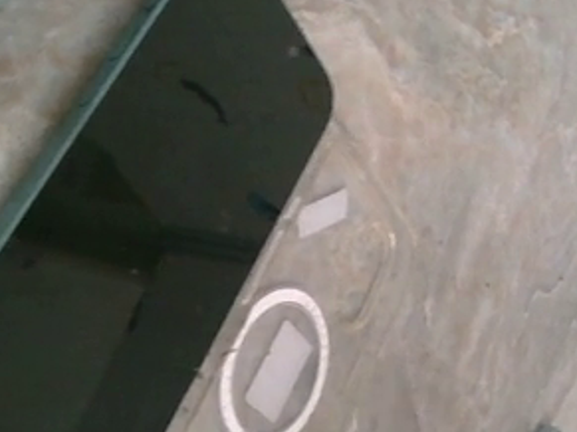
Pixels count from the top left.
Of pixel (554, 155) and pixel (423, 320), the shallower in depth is pixel (423, 320).
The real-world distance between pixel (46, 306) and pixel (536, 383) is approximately 36.4 cm.
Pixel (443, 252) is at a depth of 34.5 cm.
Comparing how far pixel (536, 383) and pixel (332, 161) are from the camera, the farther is pixel (536, 383).
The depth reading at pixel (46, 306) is 17.3 cm.
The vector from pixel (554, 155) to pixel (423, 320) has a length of 16.7 cm.
